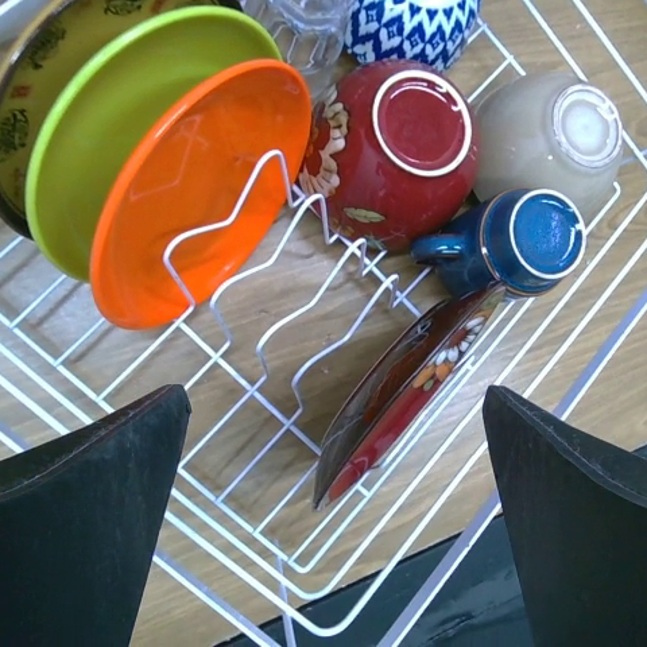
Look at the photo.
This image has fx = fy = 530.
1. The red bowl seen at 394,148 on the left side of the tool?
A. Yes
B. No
B. No
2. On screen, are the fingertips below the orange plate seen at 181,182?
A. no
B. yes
B. yes
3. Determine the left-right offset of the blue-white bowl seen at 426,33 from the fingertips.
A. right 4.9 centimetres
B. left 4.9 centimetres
A. right 4.9 centimetres
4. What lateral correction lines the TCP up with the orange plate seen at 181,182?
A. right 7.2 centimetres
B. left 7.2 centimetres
B. left 7.2 centimetres
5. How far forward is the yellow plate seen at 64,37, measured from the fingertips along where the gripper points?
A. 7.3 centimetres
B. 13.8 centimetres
B. 13.8 centimetres
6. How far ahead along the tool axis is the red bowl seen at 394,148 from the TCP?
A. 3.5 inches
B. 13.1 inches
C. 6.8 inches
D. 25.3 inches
C. 6.8 inches
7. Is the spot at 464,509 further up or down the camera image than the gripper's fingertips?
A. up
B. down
B. down
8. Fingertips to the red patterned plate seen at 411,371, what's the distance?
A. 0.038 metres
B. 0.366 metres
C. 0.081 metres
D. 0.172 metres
C. 0.081 metres
